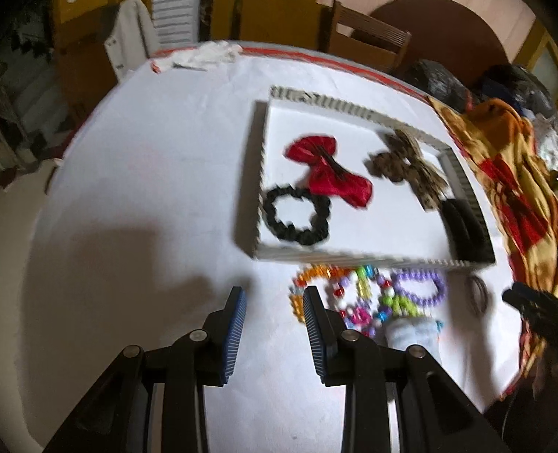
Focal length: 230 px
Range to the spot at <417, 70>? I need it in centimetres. around 62.8 cm
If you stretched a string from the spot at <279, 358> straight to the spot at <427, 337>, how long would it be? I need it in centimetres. around 12.6 cm
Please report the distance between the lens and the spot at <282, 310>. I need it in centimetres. around 17.2 cm
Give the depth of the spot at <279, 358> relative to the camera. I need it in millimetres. around 153 mm
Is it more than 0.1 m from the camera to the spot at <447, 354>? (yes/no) yes
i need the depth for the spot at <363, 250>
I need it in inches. around 8.2 in
